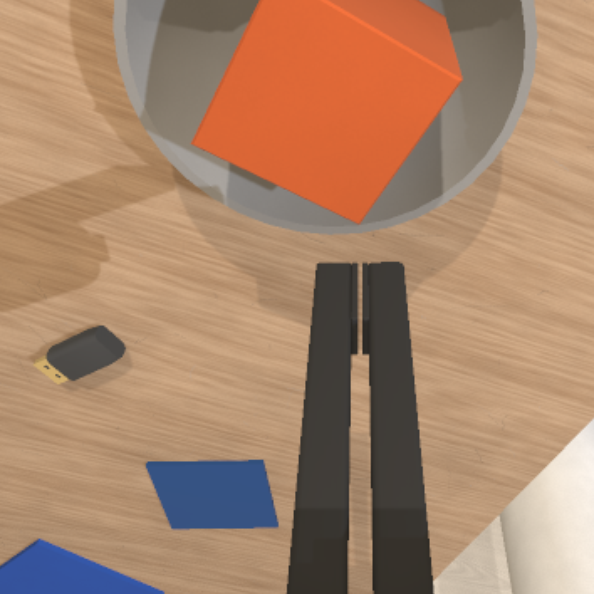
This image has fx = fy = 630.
Operator: Is the tile at pixel column 62, row 586 on the gripper's right or left side? Return JSON.
Robot: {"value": "left"}
Operator: am I lined up on the cube at pixel column 331, row 81 to within 2 centimetres
Return JSON.
Robot: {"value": false}
Operator: What direction, left or right, puts the gripper in line with the tile at pixel column 215, row 494? Return JSON.
Robot: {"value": "left"}
Operator: If I'm looking through this camera, how far away is the tile at pixel column 215, row 494 in centimeters? Return JSON.
Robot: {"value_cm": 32.0}
Operator: Please estimate how far the cube at pixel column 331, row 81 lies ahead of the gripper tips along its pointing axis. [centimeters] Return JSON.
Robot: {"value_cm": 3.2}
Operator: Q: how far are the fingertips from the plug at pixel column 81, row 354 in centimeters? Return JSON.
Robot: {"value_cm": 17.3}
